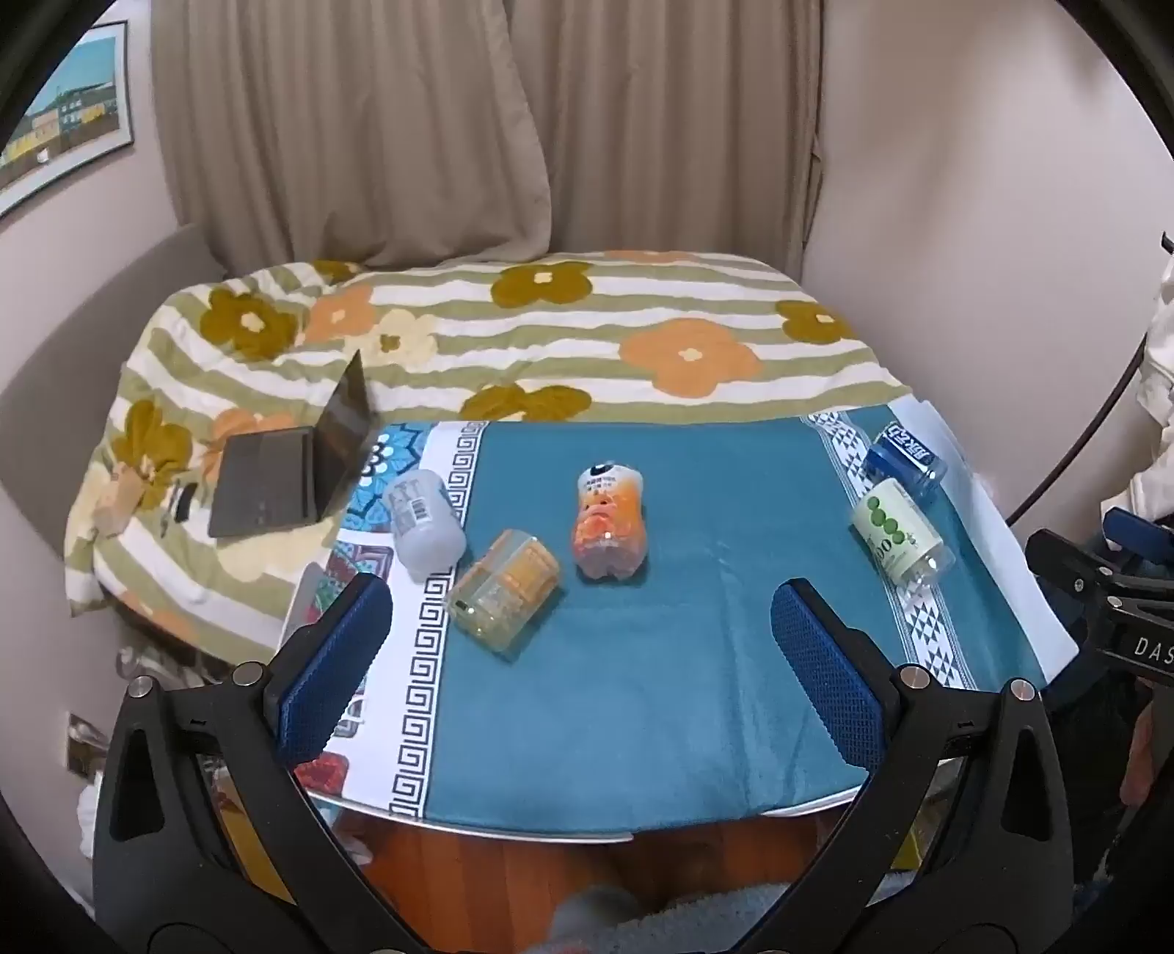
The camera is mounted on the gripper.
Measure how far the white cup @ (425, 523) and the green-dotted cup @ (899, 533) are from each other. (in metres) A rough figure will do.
0.40
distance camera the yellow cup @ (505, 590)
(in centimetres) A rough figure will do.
31
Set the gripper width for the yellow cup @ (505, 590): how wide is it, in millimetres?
60
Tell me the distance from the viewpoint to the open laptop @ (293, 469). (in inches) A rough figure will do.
28
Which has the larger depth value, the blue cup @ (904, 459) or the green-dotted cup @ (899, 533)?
blue cup
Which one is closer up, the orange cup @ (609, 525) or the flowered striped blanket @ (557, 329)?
orange cup
